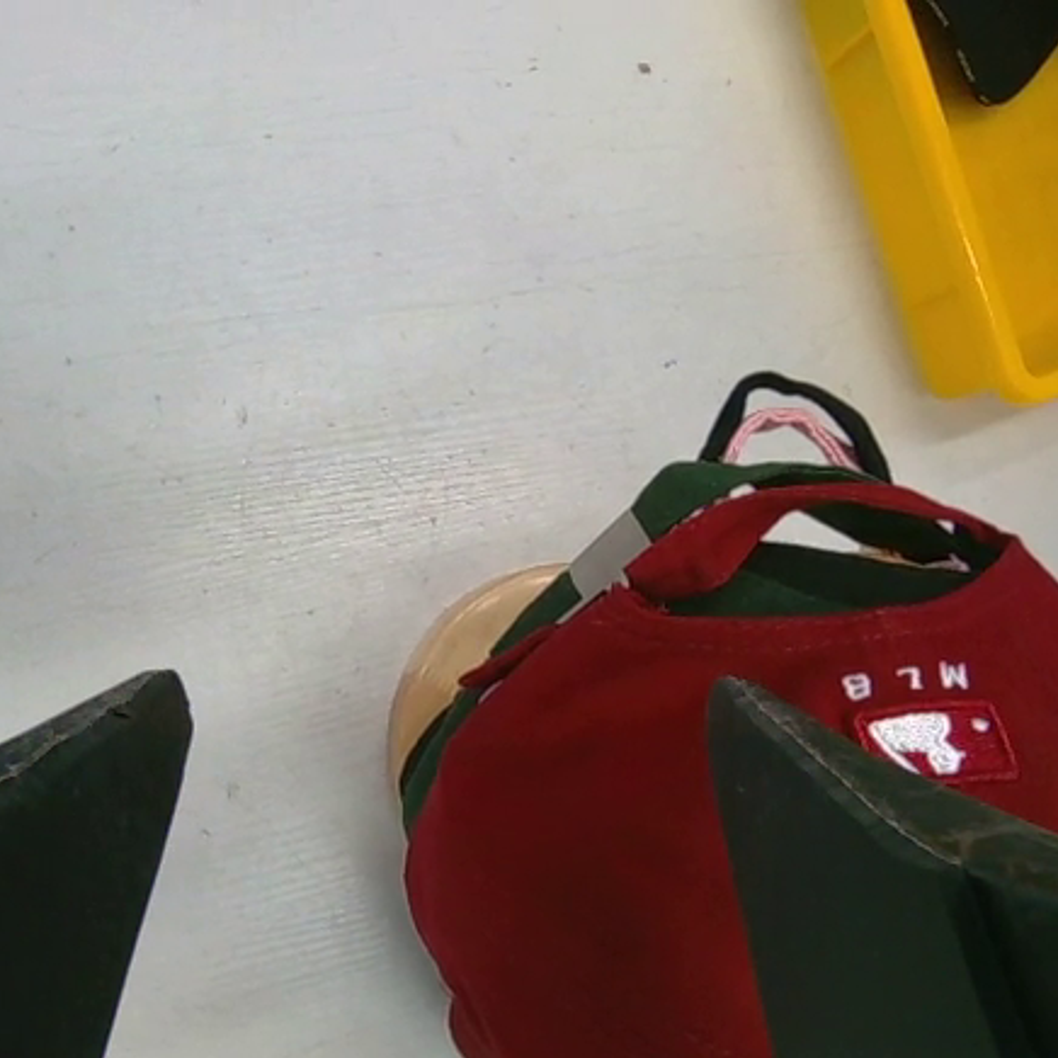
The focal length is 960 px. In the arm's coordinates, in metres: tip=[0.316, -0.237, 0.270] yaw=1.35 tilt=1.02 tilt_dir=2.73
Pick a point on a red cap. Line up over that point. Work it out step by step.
Red cap: pixel (573, 899)
Where the gripper would land: (283, 692)
Error right in the image ≈ 0.034 m
Error up in the image ≈ -0.039 m
Image right, in the arm's axes = (cos(yaw), sin(yaw)) = (cos(1.35), sin(1.35)) = (0.219, 0.976)
Image up, in the arm's axes = (-sin(yaw), cos(yaw)) = (-0.976, 0.219)
Move = error right × image right + error up × image up = 0.034 × (0.219, 0.976) + (-0.039) × (-0.976, 0.219) = (0.046, 0.025) m
Goal = tip + move = (0.316, -0.237) + (0.046, 0.025) = (0.362, -0.212) m
Length of the move = √(0.046² + 0.025²) = 0.052 m
Lined up to begin with (within 0.02 m)? 0.052 ≥ 0.02, so no
